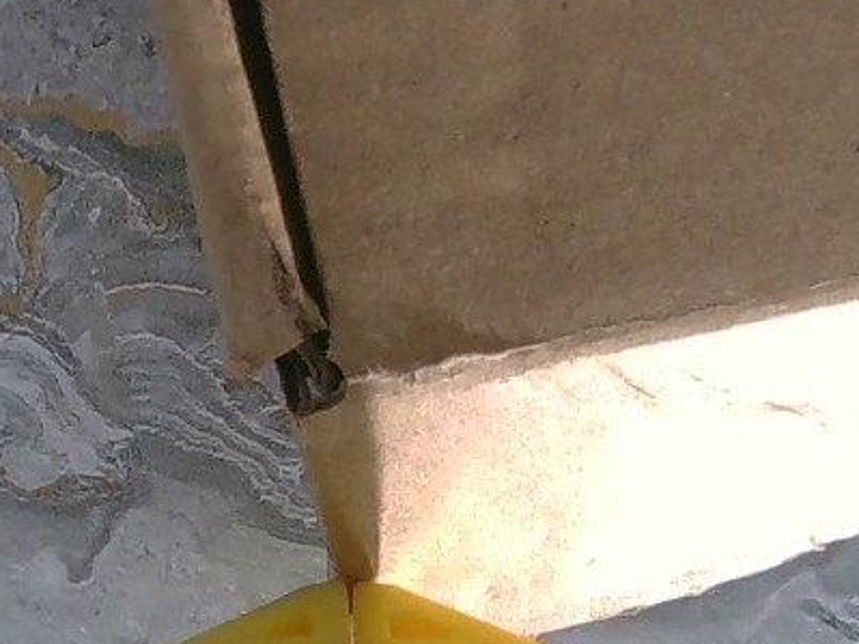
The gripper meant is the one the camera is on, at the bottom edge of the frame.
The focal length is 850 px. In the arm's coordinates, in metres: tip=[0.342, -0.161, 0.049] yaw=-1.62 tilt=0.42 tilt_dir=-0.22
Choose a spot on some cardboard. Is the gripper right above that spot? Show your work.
Cardboard: at (629, 89)
Spot straight below the gripper: (331, 544)
Offset right in the picture ≈ 0.028 m
Offset up in the picture ≈ 0.058 m
Picture right, in the arm's axes = (cos(yaw), sin(yaw)) = (cos(-1.62), sin(-1.62)) = (-0.049, -0.999)
Picture up, in the arm's axes = (-sin(yaw), cos(yaw)) = (0.999, -0.049)
Move = offset right × picture right + offset up × picture up = 0.028 × (-0.049, -0.999) + 0.058 × (0.999, -0.049) = (0.057, -0.031) m
New position = tip + move = (0.342, -0.161) + (0.057, -0.031) = (0.399, -0.192) m
Distance to move = √(0.057² + (-0.031)²) = 0.065 m
Lined up (within 0.02 m)? 0.065 ≥ 0.02, so no
